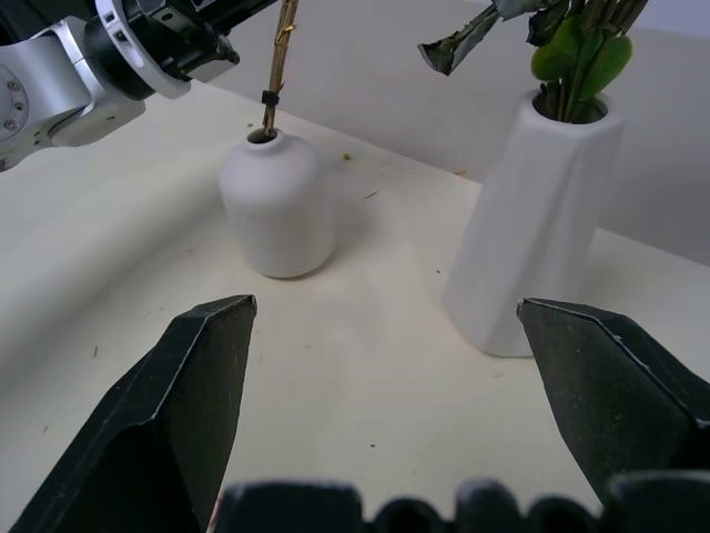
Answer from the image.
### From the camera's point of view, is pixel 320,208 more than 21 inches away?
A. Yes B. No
B.

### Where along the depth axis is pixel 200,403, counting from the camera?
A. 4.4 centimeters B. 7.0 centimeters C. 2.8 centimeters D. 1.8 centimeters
B.

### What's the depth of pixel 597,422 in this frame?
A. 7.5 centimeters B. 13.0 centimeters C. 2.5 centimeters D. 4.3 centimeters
A.

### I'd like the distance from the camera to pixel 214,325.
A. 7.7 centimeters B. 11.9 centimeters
A.

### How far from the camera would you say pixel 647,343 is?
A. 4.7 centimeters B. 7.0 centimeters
B.

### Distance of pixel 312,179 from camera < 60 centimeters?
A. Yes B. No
A.

